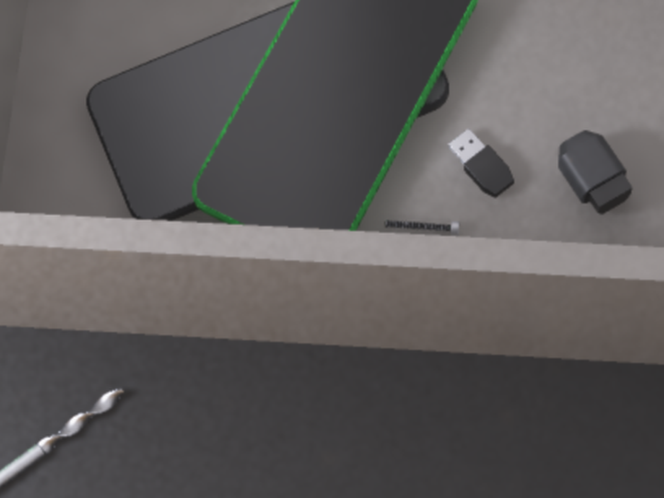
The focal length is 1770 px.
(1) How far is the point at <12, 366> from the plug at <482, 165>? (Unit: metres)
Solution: 0.227
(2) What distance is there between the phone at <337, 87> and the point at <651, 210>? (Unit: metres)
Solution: 0.150
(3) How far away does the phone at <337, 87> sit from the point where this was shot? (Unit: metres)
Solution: 0.792
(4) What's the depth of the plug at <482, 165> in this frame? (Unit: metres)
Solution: 0.786
